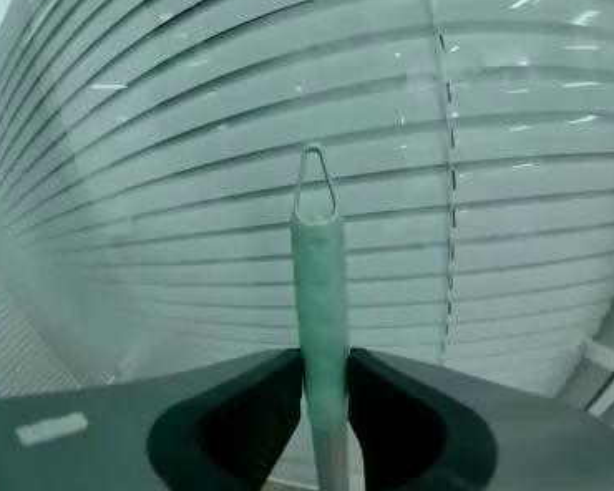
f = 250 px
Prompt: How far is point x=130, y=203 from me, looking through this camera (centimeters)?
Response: 20.2 centimeters

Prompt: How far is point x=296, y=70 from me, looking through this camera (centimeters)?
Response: 12.0 centimeters

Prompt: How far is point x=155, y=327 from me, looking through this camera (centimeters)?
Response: 29.8 centimeters

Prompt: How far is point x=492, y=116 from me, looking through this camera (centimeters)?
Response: 10.4 centimeters

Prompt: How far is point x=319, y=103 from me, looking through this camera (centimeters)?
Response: 12.7 centimeters

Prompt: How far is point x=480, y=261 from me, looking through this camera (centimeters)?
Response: 14.7 centimeters

